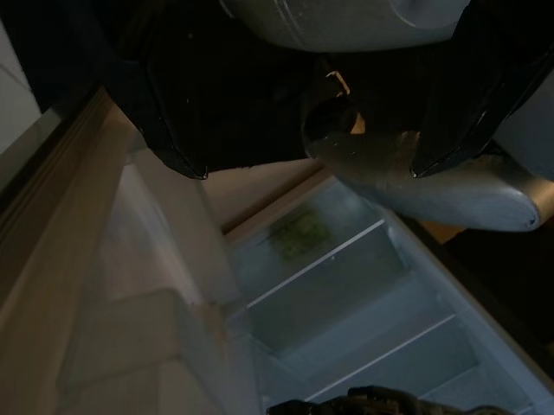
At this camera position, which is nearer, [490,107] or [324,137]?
[490,107]

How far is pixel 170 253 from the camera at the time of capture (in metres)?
0.602

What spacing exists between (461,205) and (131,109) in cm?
31.1

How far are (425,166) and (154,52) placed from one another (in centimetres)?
8.5

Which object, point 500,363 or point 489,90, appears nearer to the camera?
point 489,90

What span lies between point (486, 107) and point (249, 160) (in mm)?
780

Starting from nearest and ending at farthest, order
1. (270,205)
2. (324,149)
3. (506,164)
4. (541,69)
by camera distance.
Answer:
1. (541,69)
2. (506,164)
3. (324,149)
4. (270,205)

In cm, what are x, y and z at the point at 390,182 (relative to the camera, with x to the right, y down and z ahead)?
(12.4, -3.3, 37.0)

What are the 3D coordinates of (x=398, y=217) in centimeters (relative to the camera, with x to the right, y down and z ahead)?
(23.5, 0.8, 65.9)

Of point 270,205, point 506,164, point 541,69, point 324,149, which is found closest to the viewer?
point 541,69

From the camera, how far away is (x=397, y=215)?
2.182 feet

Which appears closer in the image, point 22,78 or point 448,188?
point 448,188

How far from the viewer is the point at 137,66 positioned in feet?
0.221

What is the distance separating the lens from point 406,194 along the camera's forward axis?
14.01 inches

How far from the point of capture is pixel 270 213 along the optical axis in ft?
2.947

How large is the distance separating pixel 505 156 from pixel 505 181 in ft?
0.075

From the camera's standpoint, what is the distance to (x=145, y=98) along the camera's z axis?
7.4cm

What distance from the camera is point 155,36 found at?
0.230 ft

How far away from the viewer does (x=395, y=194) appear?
0.368 metres

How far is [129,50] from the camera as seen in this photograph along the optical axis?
6.6 cm

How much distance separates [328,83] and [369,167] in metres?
0.257

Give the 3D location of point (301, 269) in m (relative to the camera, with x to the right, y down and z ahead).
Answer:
(0.054, 0.123, 0.750)
